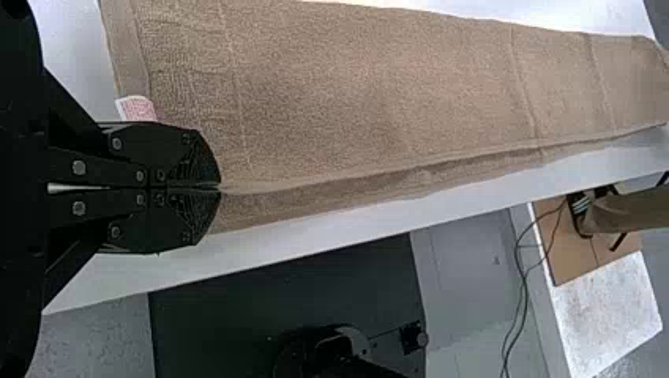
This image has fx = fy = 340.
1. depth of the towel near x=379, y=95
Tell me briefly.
Approximately 30.1 centimetres.
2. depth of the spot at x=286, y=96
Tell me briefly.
Approximately 25.9 centimetres.
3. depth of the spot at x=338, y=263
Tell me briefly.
Approximately 76.0 centimetres.
